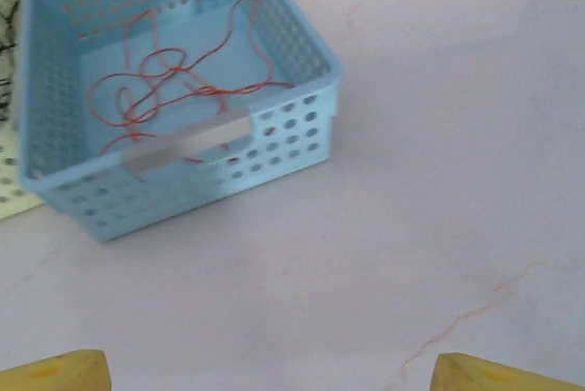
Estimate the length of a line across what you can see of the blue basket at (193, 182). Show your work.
Actual size ≈ 21.9 cm
Opposite edges: (19, 106), (337, 106)
Apparent size = 337 − 19 = 318 px
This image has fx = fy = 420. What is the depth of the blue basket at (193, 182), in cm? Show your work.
Depth = focal length × actual size / apparent size = 420 × 21.9 / 318 = 28.9 cm
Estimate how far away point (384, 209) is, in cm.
28.6
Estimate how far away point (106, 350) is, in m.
0.26
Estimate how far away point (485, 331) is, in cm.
23.1
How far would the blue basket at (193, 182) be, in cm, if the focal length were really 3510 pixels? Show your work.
Depth = focal length × actual size / apparent size = 3510 × 21.9 / 318 = 241.7 cm
